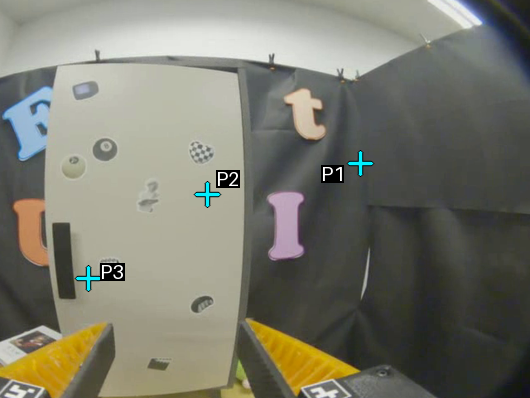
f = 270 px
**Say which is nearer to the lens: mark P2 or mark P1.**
Mark P2

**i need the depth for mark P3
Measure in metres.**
0.334 metres

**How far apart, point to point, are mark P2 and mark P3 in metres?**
0.254 metres

